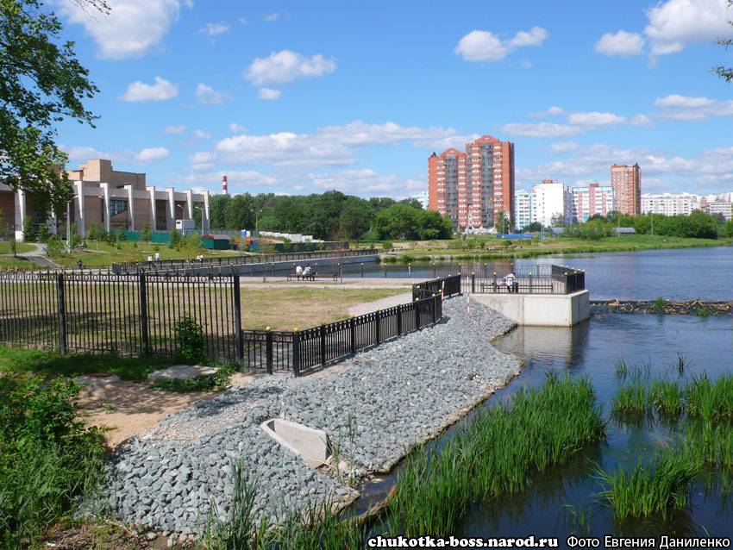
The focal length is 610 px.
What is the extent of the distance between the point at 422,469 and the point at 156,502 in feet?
12.3

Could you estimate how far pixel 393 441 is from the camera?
433 inches

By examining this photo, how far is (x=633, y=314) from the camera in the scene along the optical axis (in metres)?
31.1

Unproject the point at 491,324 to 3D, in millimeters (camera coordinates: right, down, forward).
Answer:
(5294, 2092, 25547)

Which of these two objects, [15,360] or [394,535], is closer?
[394,535]

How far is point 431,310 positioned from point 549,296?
28.1ft

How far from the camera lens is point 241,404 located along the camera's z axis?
35.6 ft

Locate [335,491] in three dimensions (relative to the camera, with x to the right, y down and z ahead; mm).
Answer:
(-451, 3106, 8672)

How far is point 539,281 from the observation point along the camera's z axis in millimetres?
32094

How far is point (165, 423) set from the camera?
9930 millimetres

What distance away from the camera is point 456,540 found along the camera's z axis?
789 cm

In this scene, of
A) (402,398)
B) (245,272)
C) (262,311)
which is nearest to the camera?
(402,398)

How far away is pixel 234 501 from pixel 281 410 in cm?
321

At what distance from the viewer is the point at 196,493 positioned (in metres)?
7.94

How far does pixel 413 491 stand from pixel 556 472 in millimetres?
3374

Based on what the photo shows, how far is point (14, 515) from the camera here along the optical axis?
732 cm

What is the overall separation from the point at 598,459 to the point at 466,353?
7.35 meters

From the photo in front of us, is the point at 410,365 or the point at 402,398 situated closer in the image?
the point at 402,398

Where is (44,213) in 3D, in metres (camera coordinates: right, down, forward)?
(-9.84, -1.88, 18.50)

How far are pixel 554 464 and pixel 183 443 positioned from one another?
6134 mm

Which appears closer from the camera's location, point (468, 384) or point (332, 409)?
point (332, 409)

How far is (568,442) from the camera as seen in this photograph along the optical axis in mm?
10852

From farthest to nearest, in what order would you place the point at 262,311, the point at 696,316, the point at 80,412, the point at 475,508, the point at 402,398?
the point at 696,316
the point at 262,311
the point at 402,398
the point at 80,412
the point at 475,508
